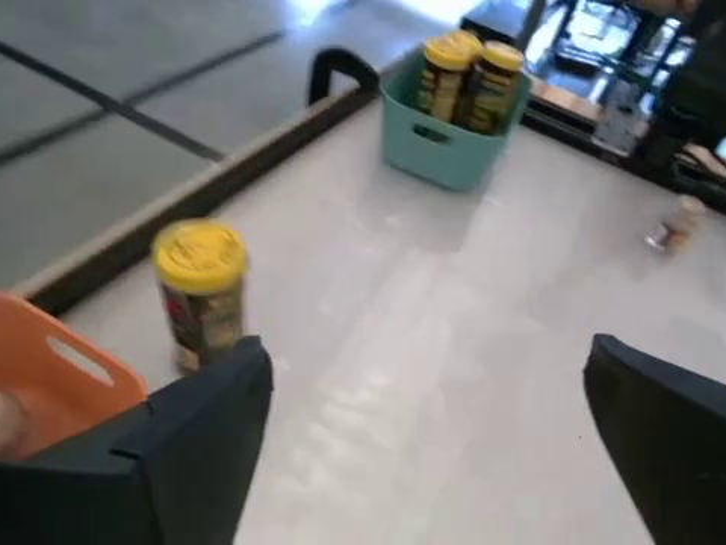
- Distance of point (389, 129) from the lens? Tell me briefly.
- Around 0.516m.
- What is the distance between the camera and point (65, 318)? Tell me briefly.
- I'd say 0.358m.
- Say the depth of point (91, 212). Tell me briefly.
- 1.576m.
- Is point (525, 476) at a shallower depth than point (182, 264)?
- no
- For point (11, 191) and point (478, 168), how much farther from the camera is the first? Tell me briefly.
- Roughly 1.075m farther from the camera.
